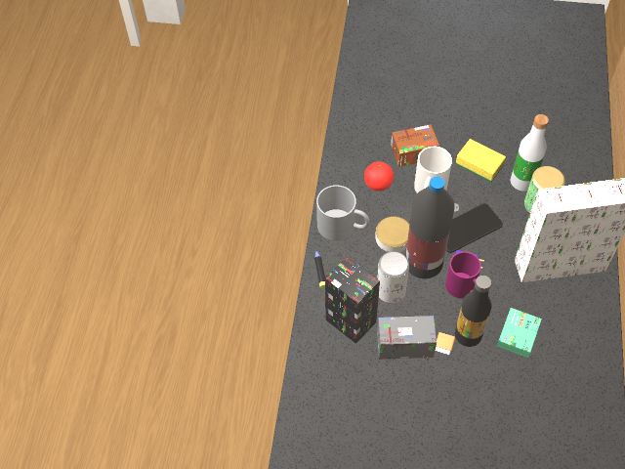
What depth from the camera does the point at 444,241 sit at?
6.224 feet

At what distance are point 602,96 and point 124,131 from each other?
180.2 centimetres

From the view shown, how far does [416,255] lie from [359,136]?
1.425 feet

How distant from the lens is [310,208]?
312.7cm

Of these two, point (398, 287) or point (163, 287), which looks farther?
point (163, 287)

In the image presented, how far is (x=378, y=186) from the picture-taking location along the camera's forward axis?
2.100m

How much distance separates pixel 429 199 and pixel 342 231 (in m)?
0.303

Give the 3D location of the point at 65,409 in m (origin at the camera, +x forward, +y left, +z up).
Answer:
(2.732, 0.766, -0.545)

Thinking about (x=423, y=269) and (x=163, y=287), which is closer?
(x=423, y=269)

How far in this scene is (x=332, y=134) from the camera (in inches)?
88.23

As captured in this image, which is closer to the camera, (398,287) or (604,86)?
(398,287)

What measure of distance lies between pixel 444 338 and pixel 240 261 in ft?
4.036

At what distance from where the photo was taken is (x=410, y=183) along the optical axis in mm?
2153

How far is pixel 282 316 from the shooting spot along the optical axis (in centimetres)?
289.5

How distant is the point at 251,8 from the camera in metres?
3.686

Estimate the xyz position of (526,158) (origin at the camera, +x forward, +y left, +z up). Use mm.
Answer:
(2034, -496, 175)

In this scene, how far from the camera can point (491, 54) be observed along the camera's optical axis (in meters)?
2.382
